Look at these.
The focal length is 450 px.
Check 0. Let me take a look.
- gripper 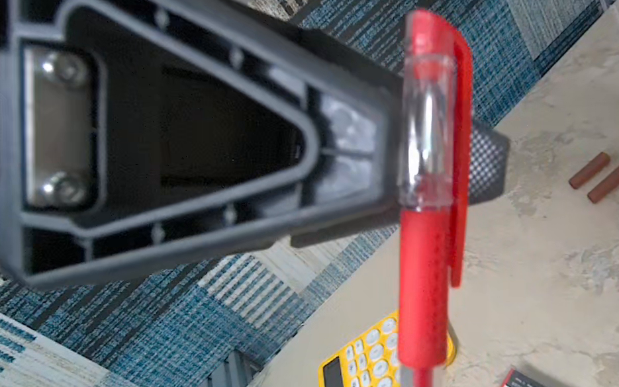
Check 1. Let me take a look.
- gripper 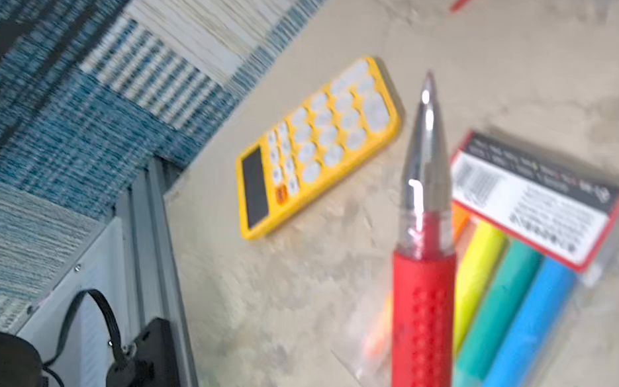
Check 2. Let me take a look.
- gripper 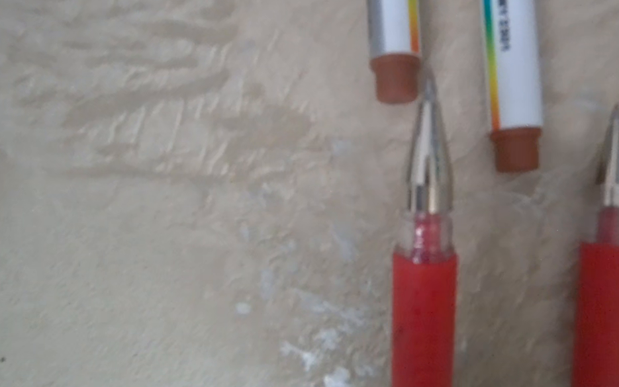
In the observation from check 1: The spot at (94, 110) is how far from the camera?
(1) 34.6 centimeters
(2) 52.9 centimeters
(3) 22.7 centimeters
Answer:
(2)
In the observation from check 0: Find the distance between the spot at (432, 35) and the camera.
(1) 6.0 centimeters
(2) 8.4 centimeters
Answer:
(2)
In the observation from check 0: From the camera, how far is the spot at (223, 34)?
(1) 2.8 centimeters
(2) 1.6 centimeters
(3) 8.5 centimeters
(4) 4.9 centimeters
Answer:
(3)
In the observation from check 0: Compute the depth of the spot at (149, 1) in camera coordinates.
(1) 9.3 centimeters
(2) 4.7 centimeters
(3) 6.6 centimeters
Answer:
(1)
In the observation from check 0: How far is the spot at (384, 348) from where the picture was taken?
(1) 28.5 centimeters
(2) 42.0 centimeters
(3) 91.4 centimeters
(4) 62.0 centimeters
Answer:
(2)
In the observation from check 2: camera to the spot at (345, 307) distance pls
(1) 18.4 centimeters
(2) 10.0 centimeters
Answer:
(2)
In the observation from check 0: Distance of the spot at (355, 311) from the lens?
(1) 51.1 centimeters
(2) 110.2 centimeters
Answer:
(1)
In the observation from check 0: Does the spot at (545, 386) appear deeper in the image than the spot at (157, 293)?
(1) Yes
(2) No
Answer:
(2)
